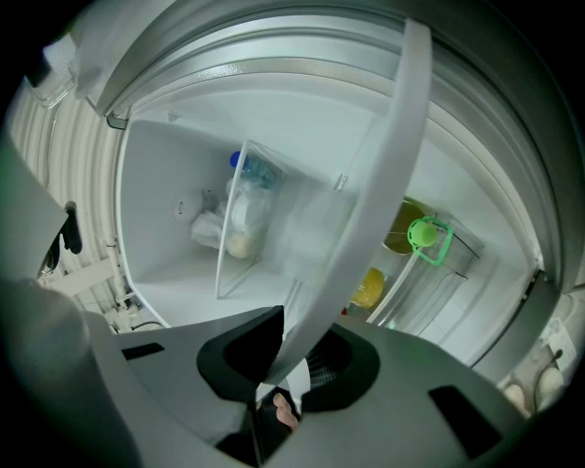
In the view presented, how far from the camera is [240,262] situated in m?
0.547

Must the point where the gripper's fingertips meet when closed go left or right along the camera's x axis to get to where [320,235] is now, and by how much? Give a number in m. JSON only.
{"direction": "right", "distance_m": 0.114}

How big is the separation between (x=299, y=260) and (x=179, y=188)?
19.23 inches

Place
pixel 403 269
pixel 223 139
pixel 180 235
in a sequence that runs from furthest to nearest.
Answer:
pixel 180 235 > pixel 223 139 > pixel 403 269

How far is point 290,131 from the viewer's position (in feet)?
0.511

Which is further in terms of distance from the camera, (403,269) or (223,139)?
(223,139)

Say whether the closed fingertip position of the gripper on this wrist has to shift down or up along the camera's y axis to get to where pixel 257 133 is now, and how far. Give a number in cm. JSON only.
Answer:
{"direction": "up", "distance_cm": 21.7}

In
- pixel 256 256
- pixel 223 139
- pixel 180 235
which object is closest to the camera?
pixel 223 139

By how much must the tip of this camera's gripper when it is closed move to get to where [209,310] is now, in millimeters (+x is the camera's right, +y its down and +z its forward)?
(-210, 147, 199)

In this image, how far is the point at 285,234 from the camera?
0.552m

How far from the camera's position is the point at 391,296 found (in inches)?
9.26

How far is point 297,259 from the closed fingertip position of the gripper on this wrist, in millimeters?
457

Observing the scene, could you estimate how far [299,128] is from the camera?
0.145 metres

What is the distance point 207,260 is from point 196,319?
0.836ft

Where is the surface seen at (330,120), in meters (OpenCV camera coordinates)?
(0.039, -0.115, 0.114)

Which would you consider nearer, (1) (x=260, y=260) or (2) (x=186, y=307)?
(2) (x=186, y=307)

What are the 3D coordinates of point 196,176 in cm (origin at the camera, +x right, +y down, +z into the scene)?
(-29.5, -17.8, 36.0)

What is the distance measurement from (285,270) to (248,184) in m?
0.388

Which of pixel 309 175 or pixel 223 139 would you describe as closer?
pixel 223 139

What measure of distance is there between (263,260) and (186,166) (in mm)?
458

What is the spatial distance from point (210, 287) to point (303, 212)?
16.13 inches

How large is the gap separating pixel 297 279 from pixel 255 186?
41.2 cm

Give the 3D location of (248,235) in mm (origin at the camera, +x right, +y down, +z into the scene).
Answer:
(-138, 3, 420)

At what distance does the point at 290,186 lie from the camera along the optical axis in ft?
1.657

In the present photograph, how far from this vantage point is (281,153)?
0.865 ft

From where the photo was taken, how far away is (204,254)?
1.642ft

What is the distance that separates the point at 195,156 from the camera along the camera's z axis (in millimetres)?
320
